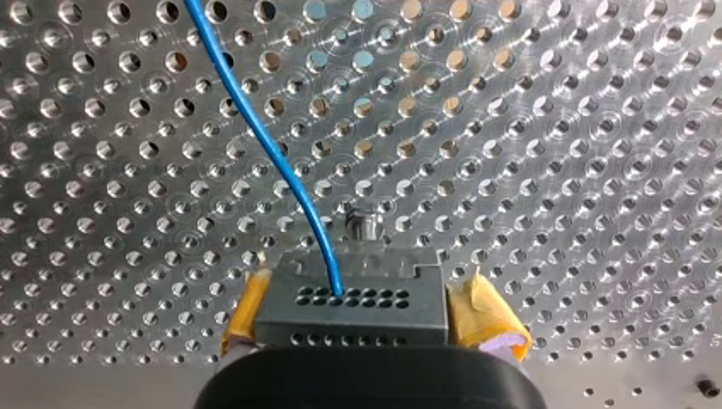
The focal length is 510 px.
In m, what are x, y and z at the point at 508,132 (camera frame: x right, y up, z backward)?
(0.067, 0.040, -0.237)

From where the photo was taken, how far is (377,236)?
0.849ft

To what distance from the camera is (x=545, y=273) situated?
0.28 metres

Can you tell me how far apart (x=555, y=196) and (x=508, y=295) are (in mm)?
63

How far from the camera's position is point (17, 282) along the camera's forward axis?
0.909 ft

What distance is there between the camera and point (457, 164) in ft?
0.80

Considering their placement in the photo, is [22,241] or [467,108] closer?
[467,108]

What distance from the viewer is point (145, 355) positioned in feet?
1.00

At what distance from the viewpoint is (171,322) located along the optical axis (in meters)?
0.29

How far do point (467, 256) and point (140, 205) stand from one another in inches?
6.62

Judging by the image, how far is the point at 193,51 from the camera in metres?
0.22

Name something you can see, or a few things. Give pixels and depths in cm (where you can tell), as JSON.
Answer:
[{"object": "desk", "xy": [562, 128], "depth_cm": 23.6}, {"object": "small metal stud", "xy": [361, 225], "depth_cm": 25.3}, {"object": "blue cable", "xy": [264, 142]}, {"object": "connector", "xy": [351, 305]}]

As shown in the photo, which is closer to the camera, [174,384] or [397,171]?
[397,171]

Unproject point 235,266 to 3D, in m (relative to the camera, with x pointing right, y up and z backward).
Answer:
(-0.068, -0.025, -0.273)

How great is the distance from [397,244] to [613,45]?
0.436ft

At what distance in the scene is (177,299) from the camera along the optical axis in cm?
28.3

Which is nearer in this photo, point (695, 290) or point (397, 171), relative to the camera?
point (397, 171)

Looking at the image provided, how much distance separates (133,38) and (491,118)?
15.9 cm
